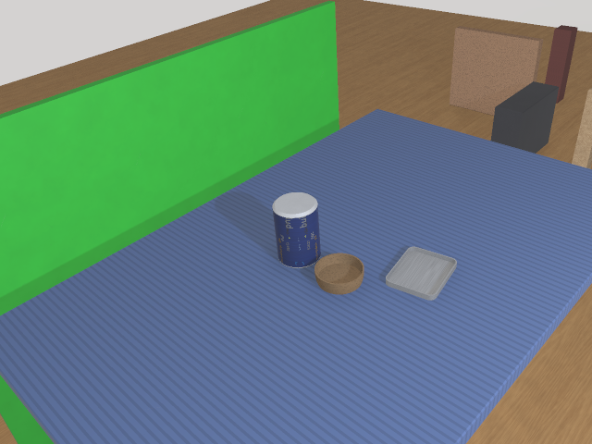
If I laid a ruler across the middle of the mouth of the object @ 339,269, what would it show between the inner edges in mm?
Approx. 75 mm.

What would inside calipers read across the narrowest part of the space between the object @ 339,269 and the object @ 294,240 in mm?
Approx. 17 mm.

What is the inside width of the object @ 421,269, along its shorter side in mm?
Approx. 81 mm.

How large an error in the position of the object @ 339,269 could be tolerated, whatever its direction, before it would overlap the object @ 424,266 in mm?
Approx. 35 mm.

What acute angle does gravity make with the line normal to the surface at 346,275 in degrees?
Approx. 0°.

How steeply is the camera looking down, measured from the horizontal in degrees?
Approx. 34°.

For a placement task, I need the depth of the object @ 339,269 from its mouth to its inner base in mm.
Approx. 19 mm.

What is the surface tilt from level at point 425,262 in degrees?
Approx. 0°.

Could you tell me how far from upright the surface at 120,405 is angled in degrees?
Approx. 90°.

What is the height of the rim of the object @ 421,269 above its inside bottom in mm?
Approx. 8 mm.

